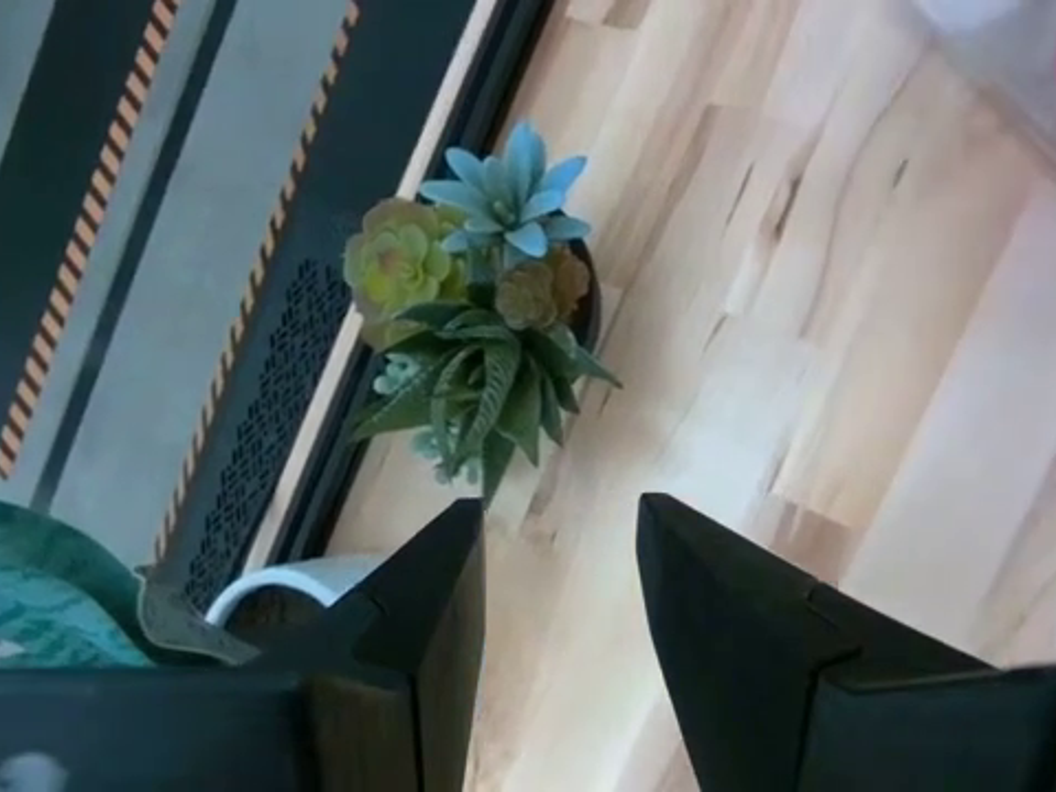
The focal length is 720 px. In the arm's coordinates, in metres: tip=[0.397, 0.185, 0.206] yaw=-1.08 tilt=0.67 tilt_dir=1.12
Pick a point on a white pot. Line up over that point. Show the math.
White pot: pixel (322, 579)
Spot straight below the gripper: (731, 528)
Gap right in the picture ~ -0.159 m
Gap up in the picture ~ -0.022 m
Picture right, in the arm's axes = (cos(yaw), sin(yaw)) = (cos(-1.08), sin(-1.08)) = (0.471, -0.882)
Picture up, in the arm's axes = (-sin(yaw), cos(yaw)) = (0.882, 0.471)
Move = gap right * picture right + gap up * picture up = -0.159 * (0.471, -0.882) + (-0.022) * (0.882, 0.471) = (-0.094, 0.130) m
Goal = tip + move = (0.397, 0.185) + (-0.094, 0.130) = (0.303, 0.315) m
Distance to move = sqrt((-0.094)**2 + 0.130**2) = 0.160 m
Lined up already (within 0.02 m)? 0.160 >= 0.02, so no
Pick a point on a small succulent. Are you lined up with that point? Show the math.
Small succulent: pixel (509, 194)
Spot straight below the gripper: (731, 528)
Gap right in the picture ~ -0.058 m
Gap up in the picture ~ 0.118 m
Picture right, in the arm's axes = (cos(yaw), sin(yaw)) = (cos(-1.08), sin(-1.08)) = (0.471, -0.882)
Picture up, in the arm's axes = (-sin(yaw), cos(yaw)) = (0.882, 0.471)
Move = gap right * picture right + gap up * picture up = -0.058 * (0.471, -0.882) + 0.118 * (0.882, 0.471) = (0.077, 0.107) m
Goal = tip + move = (0.397, 0.185) + (0.077, 0.107) = (0.474, 0.292) m
Distance to move = sqrt(0.077**2 + 0.107**2) = 0.132 m
Lined up (within 0.02 m)? 0.132 >= 0.02, so no
